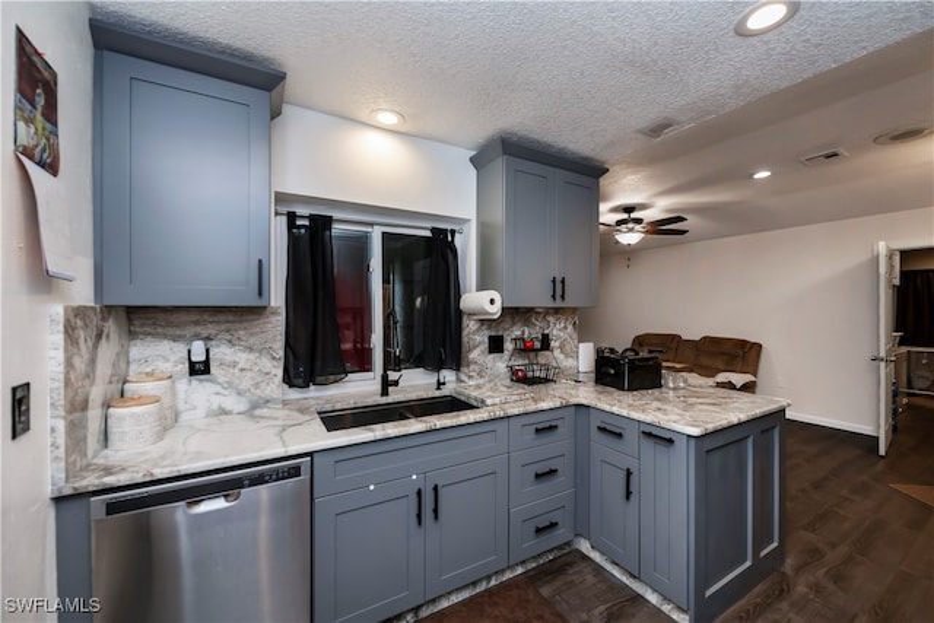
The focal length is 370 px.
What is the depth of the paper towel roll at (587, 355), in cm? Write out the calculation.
Edges: (586, 342), (586, 373)
Actual span ≈ 24.4 cm
Span in pixels = 373 − 342 = 31 px
Distance from the camera = focal length × actual span / span in pixels = 370 × 24.4 / 31 = 291.2 cm
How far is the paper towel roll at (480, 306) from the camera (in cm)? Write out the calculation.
Edges: (459, 304), (502, 304)
Actual span ≈ 26.0 cm
Span in pixels = 502 − 459 = 43 px
Distance from the camera = focal length × actual span / span in pixels = 370 × 26.0 / 43 = 223.7 cm
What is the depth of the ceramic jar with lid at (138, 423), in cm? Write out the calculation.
Edges: (106, 423), (163, 423)
Actual span ≈ 20.7 cm
Span in pixels = 163 − 106 = 57 px
Distance from the camera = focal length × actual span / span in pixels = 370 × 20.7 / 57 = 134.4 cm
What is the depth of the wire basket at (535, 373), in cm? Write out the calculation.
Edges: (509, 373), (557, 373)
Actual span ≈ 34.4 cm
Span in pixels = 557 − 509 = 48 px
Distance from the camera = focal length × actual span / span in pixels = 370 × 34.4 / 48 = 265.2 cm
